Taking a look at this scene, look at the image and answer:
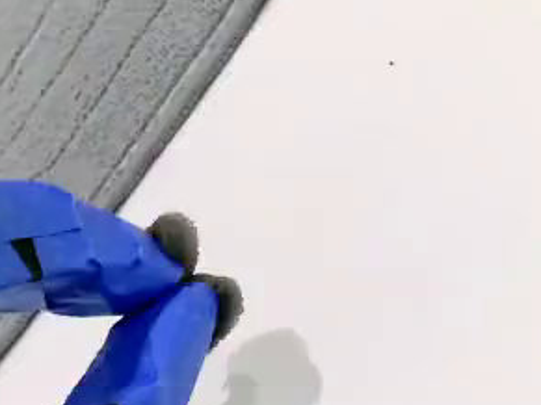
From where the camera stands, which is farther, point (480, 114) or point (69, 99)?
point (69, 99)

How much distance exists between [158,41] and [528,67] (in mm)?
103

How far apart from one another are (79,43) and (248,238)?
0.099 metres

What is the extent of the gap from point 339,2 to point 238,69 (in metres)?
0.028

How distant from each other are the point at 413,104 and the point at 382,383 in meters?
0.050

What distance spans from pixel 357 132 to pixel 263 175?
2.3 centimetres

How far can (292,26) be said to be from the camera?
0.181 meters

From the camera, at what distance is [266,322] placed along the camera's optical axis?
0.520ft

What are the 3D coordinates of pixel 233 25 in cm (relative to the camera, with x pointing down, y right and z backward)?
(-4.1, -0.9, -19.5)

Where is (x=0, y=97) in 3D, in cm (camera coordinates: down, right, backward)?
(-3.2, -8.2, -25.6)

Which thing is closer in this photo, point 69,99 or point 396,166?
point 396,166

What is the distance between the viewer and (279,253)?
0.162 meters

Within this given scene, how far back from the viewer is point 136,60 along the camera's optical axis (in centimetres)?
21.5

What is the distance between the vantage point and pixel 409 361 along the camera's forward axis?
0.136 metres

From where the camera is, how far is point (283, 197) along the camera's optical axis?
166 mm

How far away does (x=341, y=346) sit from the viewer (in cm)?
14.6

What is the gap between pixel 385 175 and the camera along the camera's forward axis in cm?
15.1

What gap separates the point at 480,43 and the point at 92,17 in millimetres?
127

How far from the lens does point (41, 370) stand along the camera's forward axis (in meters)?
0.197

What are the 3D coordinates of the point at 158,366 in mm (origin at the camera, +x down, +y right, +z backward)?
(22, -15, -110)

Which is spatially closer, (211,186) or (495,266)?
(495,266)
